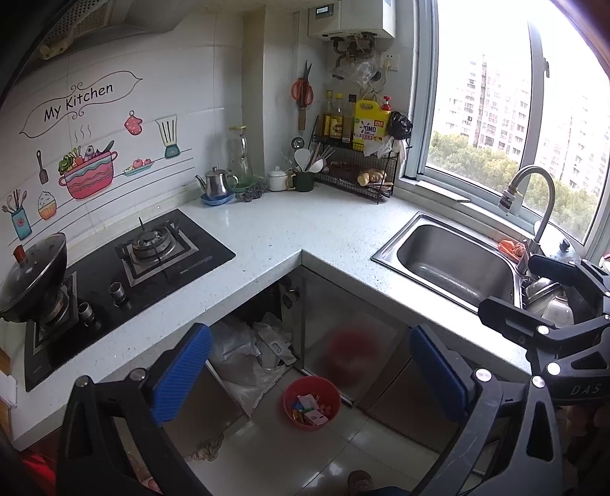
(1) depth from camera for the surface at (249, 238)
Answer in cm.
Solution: Roughly 62.2 centimeters from the viewpoint.
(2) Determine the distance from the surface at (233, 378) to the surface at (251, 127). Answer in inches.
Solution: About 40.1 inches.
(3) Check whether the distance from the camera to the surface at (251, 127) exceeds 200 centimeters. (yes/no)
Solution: no
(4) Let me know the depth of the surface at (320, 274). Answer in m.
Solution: The depth is 0.577 meters.
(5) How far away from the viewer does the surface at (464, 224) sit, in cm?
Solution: I'd say 74.8 centimeters.
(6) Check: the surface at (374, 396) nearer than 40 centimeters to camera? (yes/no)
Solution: no
